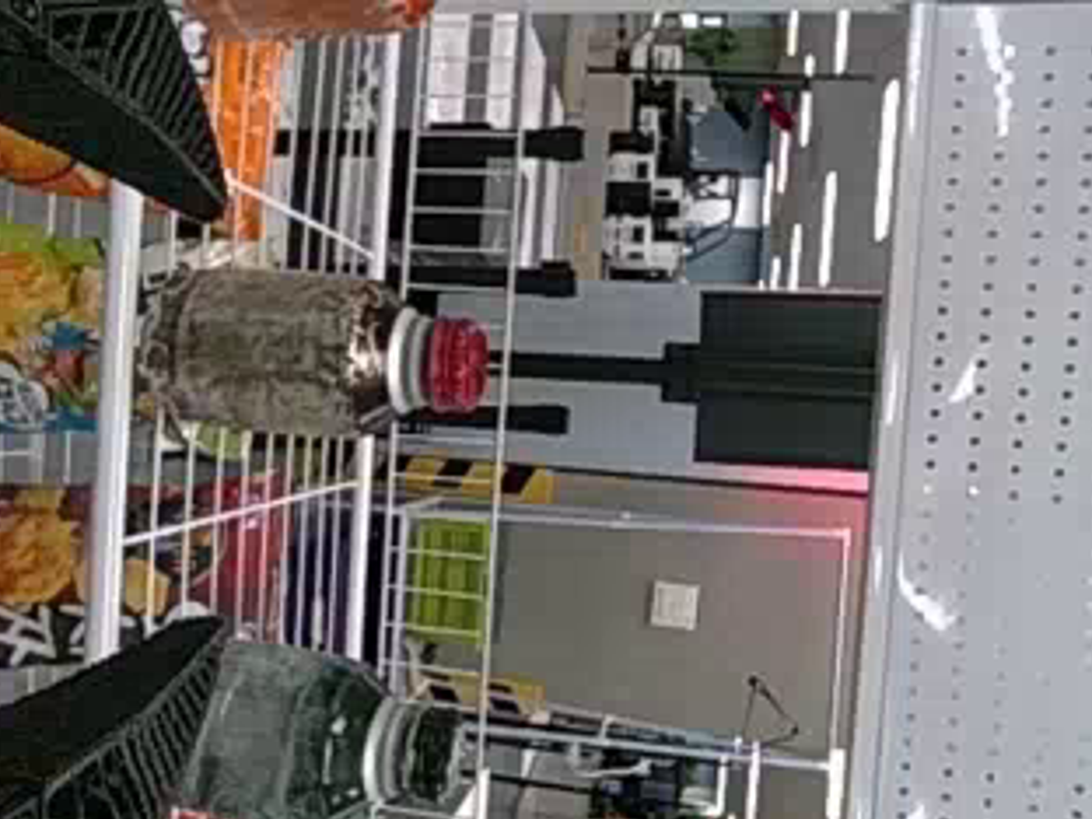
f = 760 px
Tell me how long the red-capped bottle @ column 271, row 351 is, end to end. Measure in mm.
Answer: 136 millimeters.
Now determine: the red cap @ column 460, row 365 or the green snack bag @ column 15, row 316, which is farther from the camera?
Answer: The green snack bag.
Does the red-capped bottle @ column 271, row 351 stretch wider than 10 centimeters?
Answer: No.
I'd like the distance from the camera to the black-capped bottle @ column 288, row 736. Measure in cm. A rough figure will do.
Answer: 30 centimeters.
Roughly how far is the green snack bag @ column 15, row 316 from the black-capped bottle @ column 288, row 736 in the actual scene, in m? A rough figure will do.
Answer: 0.34 meters.
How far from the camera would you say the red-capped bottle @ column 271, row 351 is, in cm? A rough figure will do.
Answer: 28 centimeters.
